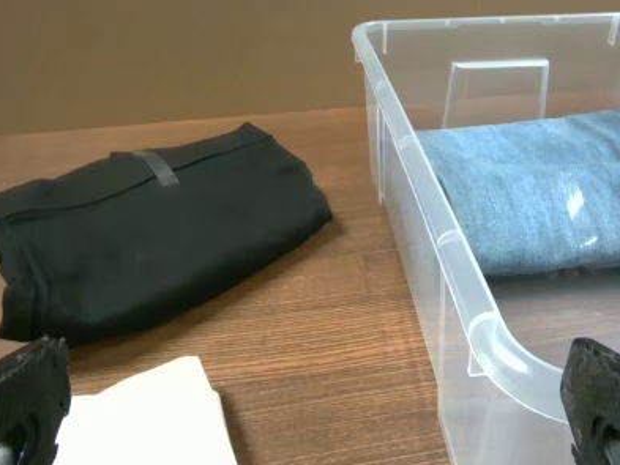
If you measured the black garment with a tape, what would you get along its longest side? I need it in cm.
about 21.9cm

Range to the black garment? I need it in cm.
about 34.3cm

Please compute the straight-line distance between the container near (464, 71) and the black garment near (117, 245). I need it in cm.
about 32.7cm

